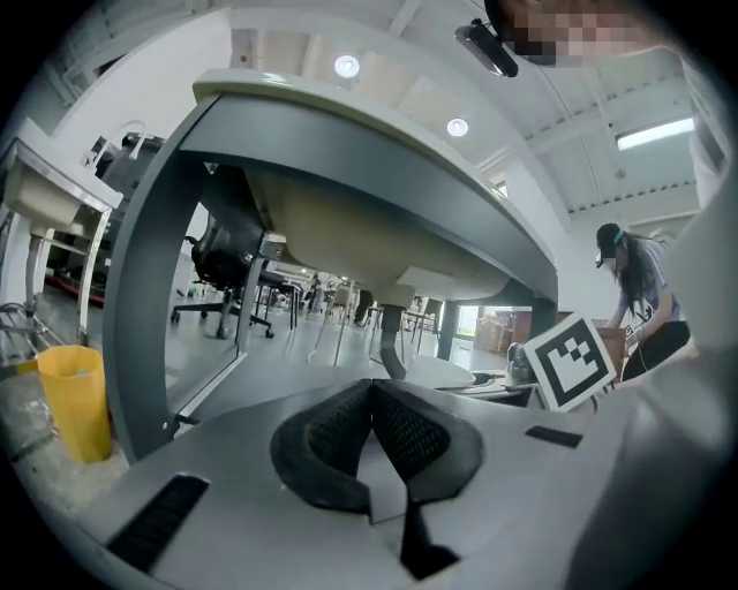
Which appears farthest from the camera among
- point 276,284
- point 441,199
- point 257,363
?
point 276,284

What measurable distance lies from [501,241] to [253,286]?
0.495 m

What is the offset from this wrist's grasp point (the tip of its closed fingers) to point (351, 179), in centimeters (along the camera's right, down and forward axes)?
(-2.2, -13.9, 0.5)

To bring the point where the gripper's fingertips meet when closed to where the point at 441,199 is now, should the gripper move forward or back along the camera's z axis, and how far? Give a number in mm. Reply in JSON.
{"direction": "forward", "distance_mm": 36}

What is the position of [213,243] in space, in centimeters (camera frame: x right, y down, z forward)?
(-92.1, -29.6, 80.1)

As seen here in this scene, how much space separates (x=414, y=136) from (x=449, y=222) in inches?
3.58

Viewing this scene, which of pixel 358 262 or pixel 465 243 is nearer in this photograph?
pixel 465 243

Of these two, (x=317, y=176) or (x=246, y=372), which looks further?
(x=246, y=372)

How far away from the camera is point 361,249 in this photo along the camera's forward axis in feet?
0.739

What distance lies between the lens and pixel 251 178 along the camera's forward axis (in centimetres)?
20.2

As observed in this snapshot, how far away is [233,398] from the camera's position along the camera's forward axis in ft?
0.657

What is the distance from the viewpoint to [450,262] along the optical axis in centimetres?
23.3

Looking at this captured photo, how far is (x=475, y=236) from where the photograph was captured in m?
0.167

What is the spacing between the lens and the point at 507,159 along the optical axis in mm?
3090

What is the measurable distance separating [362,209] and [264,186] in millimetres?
189

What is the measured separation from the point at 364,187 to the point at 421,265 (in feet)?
0.493

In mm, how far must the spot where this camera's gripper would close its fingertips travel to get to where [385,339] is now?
223

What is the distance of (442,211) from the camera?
0.147 meters

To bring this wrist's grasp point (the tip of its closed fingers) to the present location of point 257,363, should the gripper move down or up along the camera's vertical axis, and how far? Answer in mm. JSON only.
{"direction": "down", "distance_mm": 106}

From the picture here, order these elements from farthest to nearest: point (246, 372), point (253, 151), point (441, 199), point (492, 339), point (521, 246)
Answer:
point (492, 339)
point (246, 372)
point (521, 246)
point (441, 199)
point (253, 151)

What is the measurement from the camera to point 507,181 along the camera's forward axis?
3169mm

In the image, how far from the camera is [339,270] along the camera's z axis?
292 mm

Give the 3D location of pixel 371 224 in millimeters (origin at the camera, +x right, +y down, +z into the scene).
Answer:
(2, -76, 180)

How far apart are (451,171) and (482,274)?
0.179 metres

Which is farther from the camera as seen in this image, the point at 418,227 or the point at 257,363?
the point at 257,363

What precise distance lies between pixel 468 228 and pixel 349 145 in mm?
138

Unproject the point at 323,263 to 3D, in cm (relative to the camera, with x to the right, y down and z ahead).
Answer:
(-7.7, -5.1, 27.9)
